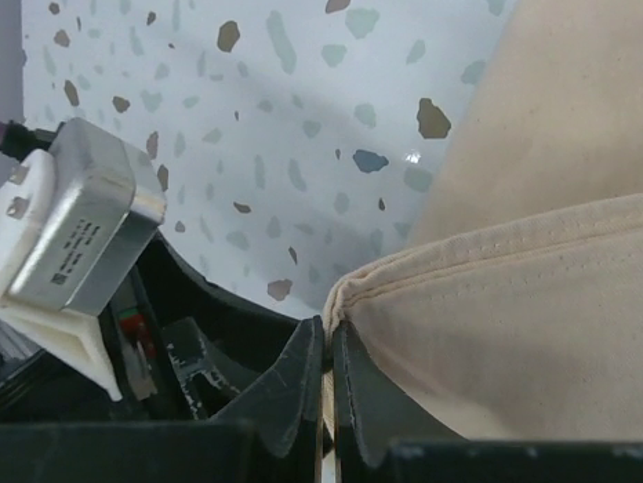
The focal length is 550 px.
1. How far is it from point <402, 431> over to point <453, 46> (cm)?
19.0 cm
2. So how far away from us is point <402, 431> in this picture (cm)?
7.6 cm
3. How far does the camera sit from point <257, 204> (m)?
0.320 m
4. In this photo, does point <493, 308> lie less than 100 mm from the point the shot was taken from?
no
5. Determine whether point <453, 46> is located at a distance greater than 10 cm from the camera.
yes
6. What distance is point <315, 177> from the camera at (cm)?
28.8 cm
